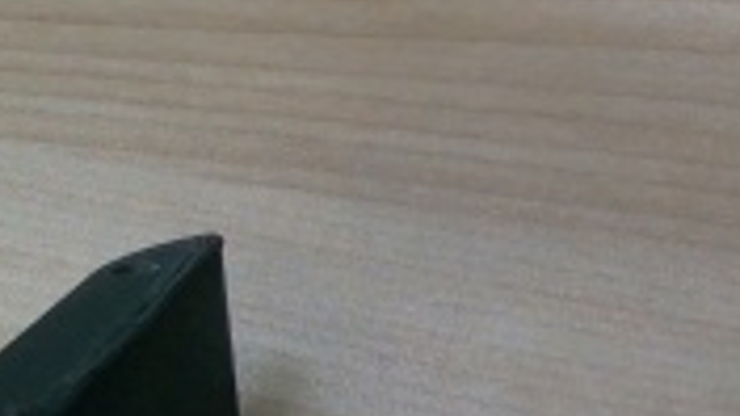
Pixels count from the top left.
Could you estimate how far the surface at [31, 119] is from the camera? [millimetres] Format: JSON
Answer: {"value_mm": 132}
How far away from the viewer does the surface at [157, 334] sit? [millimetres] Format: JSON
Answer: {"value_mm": 77}
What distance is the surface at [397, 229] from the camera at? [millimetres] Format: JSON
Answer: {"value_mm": 116}
